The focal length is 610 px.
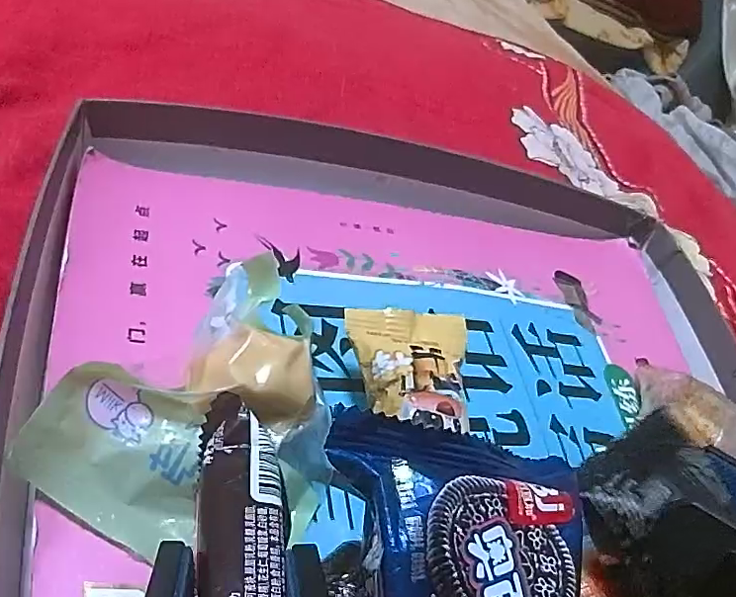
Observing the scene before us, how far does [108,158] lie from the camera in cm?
22.2

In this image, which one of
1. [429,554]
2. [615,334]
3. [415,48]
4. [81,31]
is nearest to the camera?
[429,554]

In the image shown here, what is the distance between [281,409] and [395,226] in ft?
0.433

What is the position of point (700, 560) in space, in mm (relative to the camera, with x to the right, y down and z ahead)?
(82, 56, 119)

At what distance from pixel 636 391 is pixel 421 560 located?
18.7cm

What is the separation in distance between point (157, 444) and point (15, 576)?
4.8cm

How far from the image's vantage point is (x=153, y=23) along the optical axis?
350mm

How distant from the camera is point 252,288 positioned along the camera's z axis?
0.180 metres

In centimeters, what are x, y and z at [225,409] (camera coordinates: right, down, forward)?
(-3.0, 2.4, 12.6)

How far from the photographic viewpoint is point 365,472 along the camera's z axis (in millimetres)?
113

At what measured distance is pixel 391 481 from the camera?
0.366 feet

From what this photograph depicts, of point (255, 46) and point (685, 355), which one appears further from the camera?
point (255, 46)

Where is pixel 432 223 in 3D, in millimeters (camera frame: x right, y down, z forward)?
(30, -34, 278)

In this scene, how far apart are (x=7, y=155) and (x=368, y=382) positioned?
0.562ft

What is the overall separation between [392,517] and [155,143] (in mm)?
186

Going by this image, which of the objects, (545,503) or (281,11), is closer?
(545,503)

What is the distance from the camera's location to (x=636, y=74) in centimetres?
147.8

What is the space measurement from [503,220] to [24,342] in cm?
22.8

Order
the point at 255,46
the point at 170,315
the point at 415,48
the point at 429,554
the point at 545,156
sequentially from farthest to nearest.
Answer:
the point at 415,48 → the point at 545,156 → the point at 255,46 → the point at 170,315 → the point at 429,554

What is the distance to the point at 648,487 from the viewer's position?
0.139 m

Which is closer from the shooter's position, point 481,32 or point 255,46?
point 255,46

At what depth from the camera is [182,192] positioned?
9.08 inches

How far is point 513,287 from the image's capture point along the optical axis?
27.0 cm
